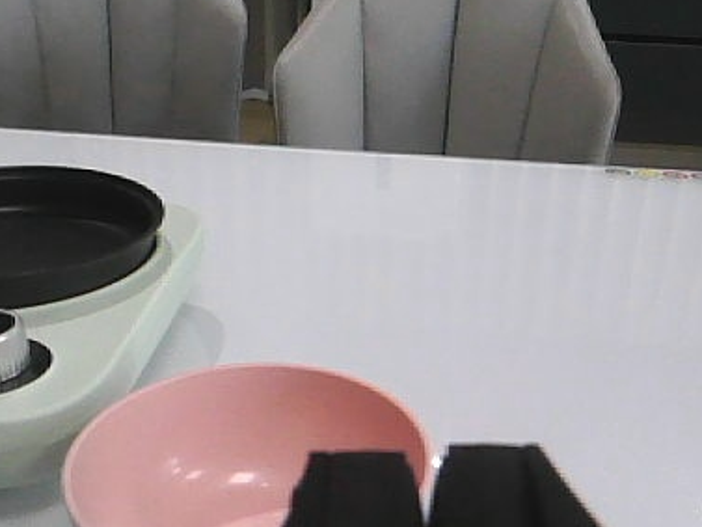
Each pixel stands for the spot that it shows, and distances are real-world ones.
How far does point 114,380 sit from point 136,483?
5.3 centimetres

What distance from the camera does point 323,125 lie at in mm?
1295

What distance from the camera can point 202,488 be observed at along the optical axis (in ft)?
1.250

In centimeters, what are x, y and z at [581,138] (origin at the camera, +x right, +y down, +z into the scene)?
(31.0, -16.7, 121.5)

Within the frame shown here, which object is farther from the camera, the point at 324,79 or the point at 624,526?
the point at 324,79

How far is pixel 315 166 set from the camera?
862mm

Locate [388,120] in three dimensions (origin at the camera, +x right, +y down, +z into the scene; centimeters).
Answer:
(5.5, -21.0, 134.0)

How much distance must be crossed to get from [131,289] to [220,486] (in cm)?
12.5

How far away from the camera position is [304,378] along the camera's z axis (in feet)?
1.296

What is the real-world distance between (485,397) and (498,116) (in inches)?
34.41

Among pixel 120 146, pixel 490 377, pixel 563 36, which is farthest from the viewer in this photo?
pixel 563 36

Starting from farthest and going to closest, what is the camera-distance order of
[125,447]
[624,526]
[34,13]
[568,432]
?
[34,13] → [568,432] → [624,526] → [125,447]

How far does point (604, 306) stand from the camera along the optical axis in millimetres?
604

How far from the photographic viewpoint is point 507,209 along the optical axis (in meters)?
0.772

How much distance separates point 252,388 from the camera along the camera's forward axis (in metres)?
0.394

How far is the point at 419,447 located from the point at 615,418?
173 millimetres

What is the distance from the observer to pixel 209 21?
1.682 metres

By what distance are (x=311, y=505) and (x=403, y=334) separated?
18.16 inches

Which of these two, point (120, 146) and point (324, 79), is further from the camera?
point (324, 79)

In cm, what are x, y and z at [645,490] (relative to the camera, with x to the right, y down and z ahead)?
(13.8, 10.7, 42.5)

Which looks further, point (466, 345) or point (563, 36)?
point (563, 36)

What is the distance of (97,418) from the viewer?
35.6 cm

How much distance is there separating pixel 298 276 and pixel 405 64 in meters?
0.766
